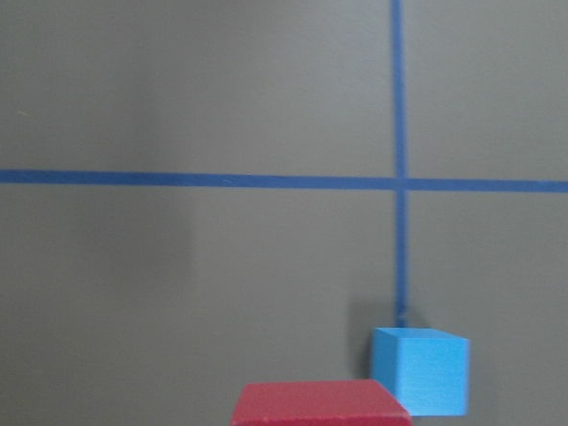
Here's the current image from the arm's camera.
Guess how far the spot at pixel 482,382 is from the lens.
34.7 centimeters
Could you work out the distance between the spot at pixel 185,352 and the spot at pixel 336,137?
19.9 centimeters
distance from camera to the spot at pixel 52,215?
31.6 centimeters
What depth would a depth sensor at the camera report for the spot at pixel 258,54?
34.8 centimeters
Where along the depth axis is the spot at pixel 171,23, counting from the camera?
34.1 centimeters
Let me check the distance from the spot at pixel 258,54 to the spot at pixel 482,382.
31.2 centimeters
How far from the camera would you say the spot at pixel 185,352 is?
31.9 centimeters
